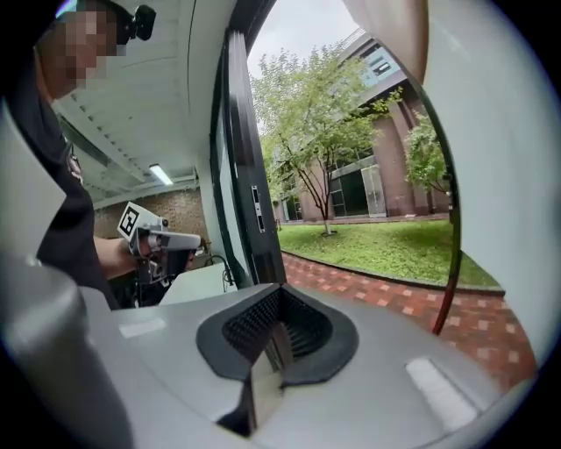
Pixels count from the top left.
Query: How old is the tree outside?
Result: I can't tell the tree's age from this photo.
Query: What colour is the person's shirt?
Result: The person's shirt is black.
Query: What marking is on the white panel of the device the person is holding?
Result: A black-and-white square marker
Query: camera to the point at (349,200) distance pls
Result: 7.22 meters.
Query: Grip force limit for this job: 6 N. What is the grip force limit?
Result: The grip force limit is 6 N.
